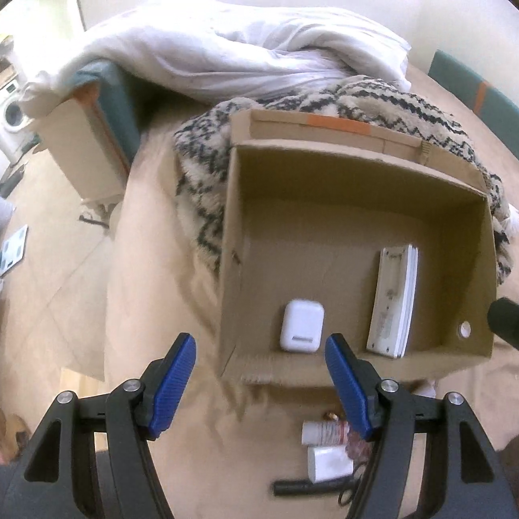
(1) How wide does the hand have to open to take the white earbud case at (302, 325)? Tell me briefly.
Solution: About 4.4 cm, judging by the image.
(2) Roughly how far is the white earbud case at (302, 325) from the open cardboard box at (459, 359) in the actual scene? Tell me briefly.
Solution: About 18.3 cm.
(3) hey which is further back, the long white remote at (393, 302) or the white block at (329, 463)
Tell me briefly.
Solution: The long white remote lies farther out.
